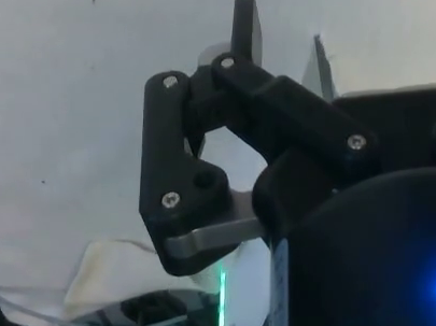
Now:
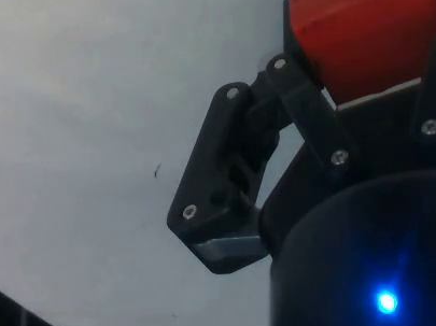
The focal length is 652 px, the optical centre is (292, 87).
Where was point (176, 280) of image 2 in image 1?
[64, 136]
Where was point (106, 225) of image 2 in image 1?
[14, 49]
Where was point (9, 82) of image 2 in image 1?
out of view
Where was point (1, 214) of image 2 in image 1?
out of view
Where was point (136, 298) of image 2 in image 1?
[10, 151]
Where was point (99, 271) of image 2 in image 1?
out of view
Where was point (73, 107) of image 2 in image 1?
out of view
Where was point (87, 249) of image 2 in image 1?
out of view
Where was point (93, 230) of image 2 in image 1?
out of view
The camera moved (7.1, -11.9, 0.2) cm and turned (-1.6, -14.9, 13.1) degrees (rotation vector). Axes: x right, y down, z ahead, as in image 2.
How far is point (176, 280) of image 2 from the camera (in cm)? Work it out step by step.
Match in image 1: (64, 136)
Lens distortion: small
With the camera's turn undone = (64, 136) rotated by (1.6, 14.9, -13.1) degrees = (255, 145)
Shift in y = 145 − 280 = -135 px
Pixels from centre = 145 − 87 = 58 px
Depth = (focal length × move down − pixels from centre × move ahead) ÷ shift = (652 × (-11.9) − 58 × 0.2) ÷ (-135) = (-7758.8 − 11.6) ÷ (-135) = -7770.4 ÷ (-135) = 57.6 cm
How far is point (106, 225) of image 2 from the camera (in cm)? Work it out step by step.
Match in image 1: (14, 49)
Lens distortion: small
With the camera's turn undone = (14, 49) rotated by (1.6, 14.9, -13.1) degrees = (193, 75)
Shift in y = 75 − 225 = -150 px
Pixels from centre = 75 − 87 = -12 px
Depth = (focal length × move down − pixels from centre × move ahead) ÷ shift = (652 × (-11.9) − (-12) × 0.2) ÷ (-150) = (-7758.8 − (-2.4)) ÷ (-150) = -7756.4 ÷ (-150) = 51.7 cm
